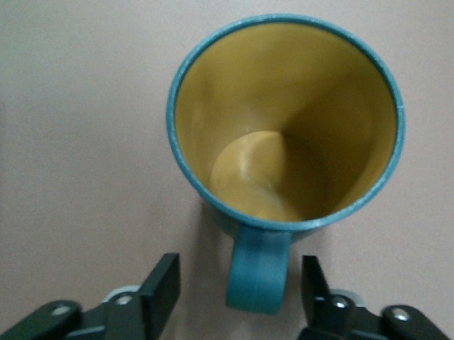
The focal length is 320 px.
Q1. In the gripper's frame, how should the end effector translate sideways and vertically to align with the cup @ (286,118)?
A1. right by 0.026m; up by 0.084m

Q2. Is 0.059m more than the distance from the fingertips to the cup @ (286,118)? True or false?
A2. false

